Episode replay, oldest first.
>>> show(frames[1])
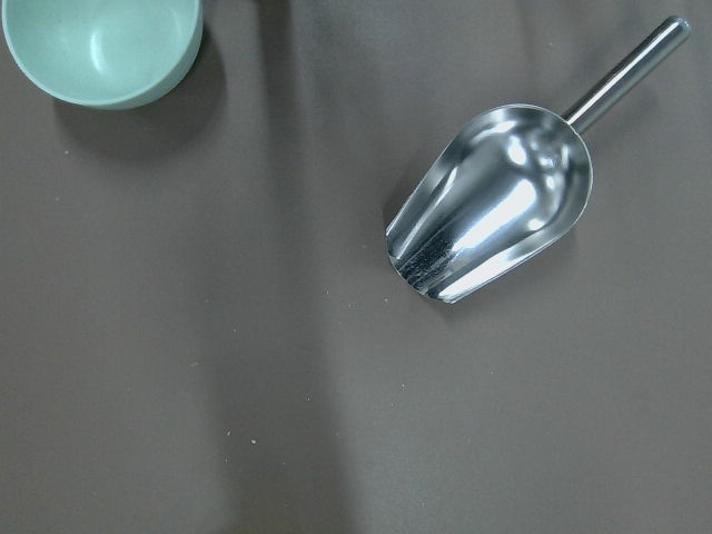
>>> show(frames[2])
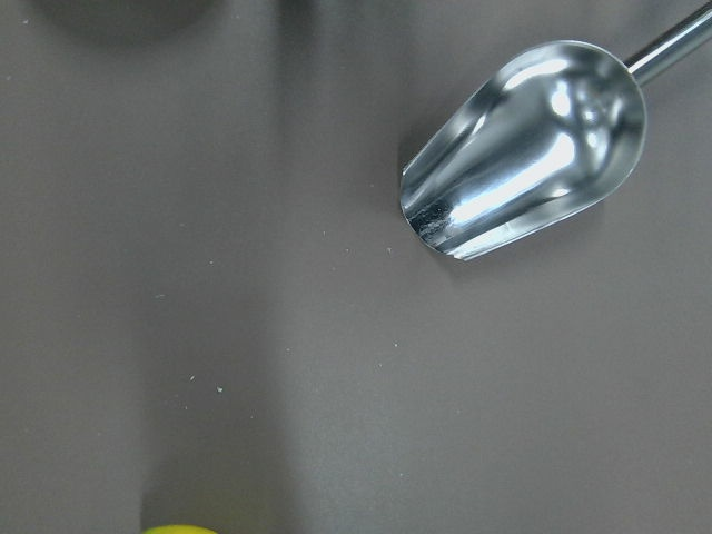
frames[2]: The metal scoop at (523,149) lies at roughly 319mm from the camera.
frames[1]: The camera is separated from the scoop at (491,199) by 361mm.
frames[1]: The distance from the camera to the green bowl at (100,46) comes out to 389mm.
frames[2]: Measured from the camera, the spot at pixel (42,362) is 333mm away.
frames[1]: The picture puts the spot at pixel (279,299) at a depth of 386mm.
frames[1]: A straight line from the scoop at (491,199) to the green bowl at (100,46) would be 313mm long.
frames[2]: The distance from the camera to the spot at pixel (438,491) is 348mm.
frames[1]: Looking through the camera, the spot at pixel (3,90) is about 399mm away.
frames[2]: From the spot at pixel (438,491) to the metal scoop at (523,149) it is 231mm.
